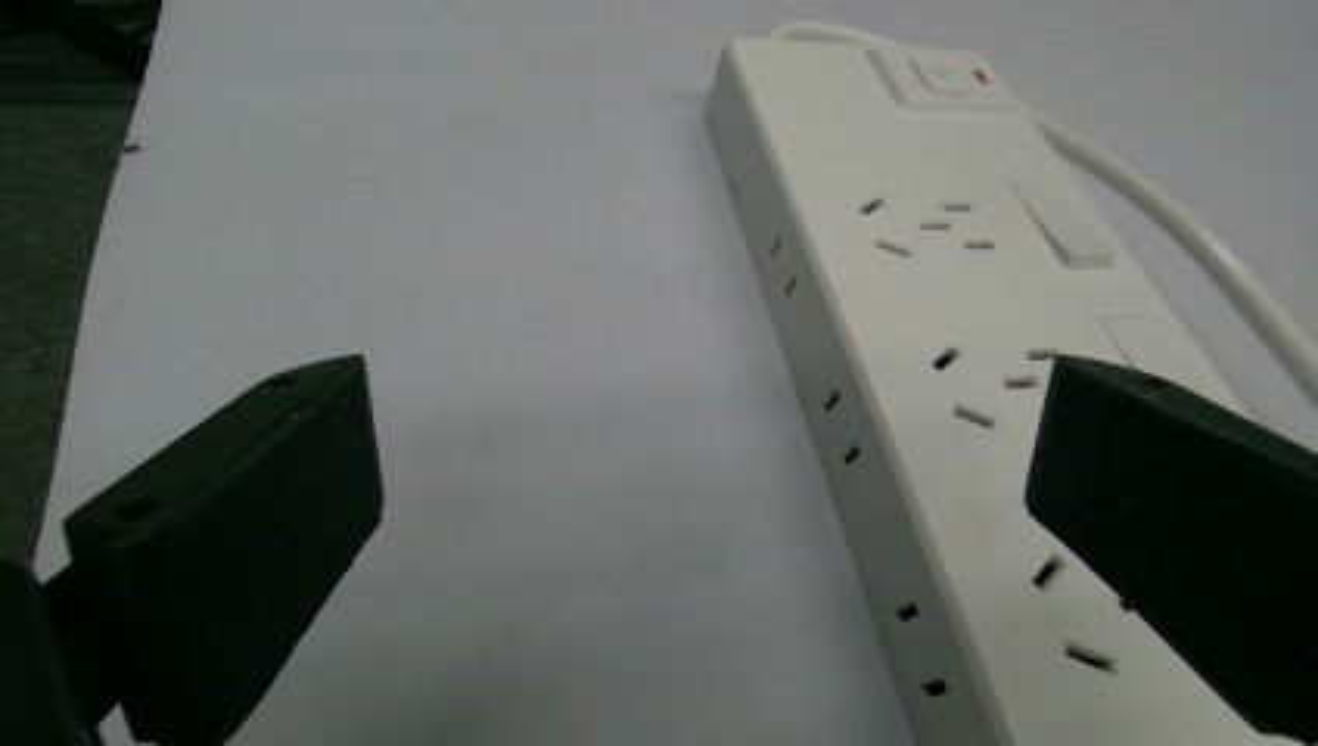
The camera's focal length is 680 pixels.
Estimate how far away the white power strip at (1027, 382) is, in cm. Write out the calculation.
Actual span: about 8.9 cm
Opposite edges: (818, 453), (1183, 331)
Span in pixels = sqrt((1183 - 818)^2 + (453 - 331)^2) = 385 px
Distance = focal length * actual span / span in pixels = 680 * 8.9 / 385 = 15.7 cm
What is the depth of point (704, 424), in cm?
14.9
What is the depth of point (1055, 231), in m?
0.162
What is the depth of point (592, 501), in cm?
13.6
